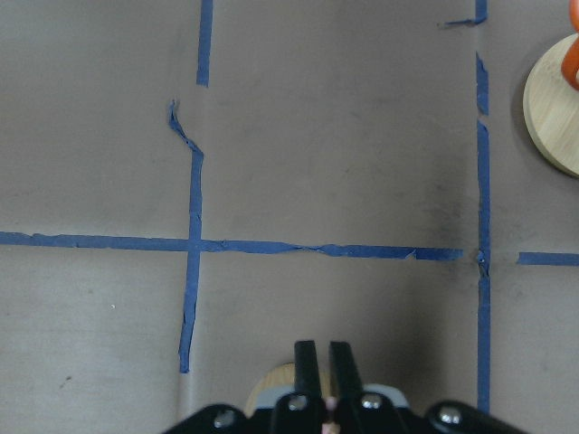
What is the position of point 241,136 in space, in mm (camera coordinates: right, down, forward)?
(-45, -65, 350)

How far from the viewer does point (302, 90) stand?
353 mm

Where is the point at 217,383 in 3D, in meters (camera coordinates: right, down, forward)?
(-0.062, 0.135, 0.332)

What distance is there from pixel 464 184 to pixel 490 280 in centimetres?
8.1

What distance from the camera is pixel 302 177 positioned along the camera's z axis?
34.7 centimetres

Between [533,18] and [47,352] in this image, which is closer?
[47,352]

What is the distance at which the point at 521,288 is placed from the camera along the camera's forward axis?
0.340 meters

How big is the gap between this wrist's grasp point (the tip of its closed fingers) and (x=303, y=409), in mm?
51

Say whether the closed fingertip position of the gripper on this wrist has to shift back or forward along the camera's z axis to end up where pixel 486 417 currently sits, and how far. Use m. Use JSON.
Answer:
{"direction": "back", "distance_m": 0.054}

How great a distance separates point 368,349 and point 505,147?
0.202 meters

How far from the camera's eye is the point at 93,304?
0.337 m

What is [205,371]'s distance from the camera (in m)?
0.333

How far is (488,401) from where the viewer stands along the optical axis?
1.090 ft

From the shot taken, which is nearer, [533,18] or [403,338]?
[403,338]

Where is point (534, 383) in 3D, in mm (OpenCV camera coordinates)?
(192, 136, 334)

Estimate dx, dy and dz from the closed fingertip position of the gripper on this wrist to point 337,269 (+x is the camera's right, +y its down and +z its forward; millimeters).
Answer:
(24, -15, 181)

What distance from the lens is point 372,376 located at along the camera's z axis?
33.3cm

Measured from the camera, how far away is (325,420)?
126 mm

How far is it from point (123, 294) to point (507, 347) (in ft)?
1.027

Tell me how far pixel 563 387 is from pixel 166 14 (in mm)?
452

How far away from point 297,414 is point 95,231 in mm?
288

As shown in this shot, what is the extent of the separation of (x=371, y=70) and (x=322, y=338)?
0.228 m

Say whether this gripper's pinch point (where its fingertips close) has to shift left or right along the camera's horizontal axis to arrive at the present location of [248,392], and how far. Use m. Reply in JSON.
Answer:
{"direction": "left", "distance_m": 0.048}

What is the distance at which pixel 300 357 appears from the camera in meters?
0.144
